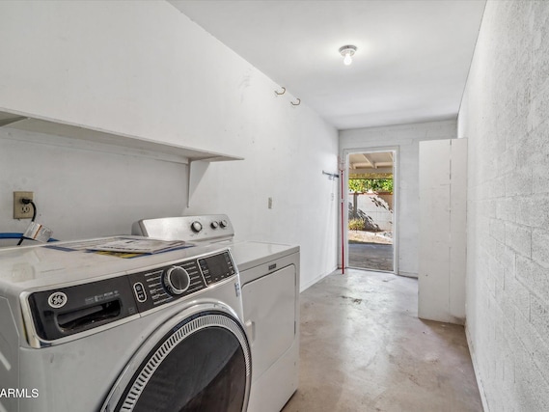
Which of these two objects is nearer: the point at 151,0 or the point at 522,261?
the point at 522,261

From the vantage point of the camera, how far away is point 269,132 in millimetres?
3169

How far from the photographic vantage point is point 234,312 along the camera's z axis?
1.06m

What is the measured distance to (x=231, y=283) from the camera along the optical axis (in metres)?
1.07

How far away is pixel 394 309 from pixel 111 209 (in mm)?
2940

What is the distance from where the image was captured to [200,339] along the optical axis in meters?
0.89

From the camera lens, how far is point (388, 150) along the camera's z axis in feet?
16.5

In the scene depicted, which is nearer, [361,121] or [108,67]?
[108,67]

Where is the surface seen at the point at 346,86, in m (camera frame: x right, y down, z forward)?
(0.79, -1.30, 3.38)

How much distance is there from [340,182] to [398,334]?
9.89 feet

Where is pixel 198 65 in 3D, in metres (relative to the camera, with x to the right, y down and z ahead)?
(-0.54, -1.00, 2.23)

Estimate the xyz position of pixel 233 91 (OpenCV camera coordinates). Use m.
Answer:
(-0.34, -0.96, 2.61)

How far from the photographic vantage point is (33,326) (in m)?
0.57

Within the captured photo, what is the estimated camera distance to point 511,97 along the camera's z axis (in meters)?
1.24

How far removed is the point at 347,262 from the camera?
5.56 m

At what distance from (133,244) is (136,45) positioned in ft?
4.07

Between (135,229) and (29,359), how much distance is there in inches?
44.4

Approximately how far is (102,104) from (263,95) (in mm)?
1751

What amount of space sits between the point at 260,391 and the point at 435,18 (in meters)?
2.57

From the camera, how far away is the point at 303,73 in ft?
10.1

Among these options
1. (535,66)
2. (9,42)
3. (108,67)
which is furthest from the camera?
(108,67)

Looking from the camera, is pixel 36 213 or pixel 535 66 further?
pixel 36 213

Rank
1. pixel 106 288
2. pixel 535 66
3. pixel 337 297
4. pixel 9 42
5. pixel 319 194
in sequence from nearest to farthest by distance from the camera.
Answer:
pixel 106 288
pixel 535 66
pixel 9 42
pixel 337 297
pixel 319 194
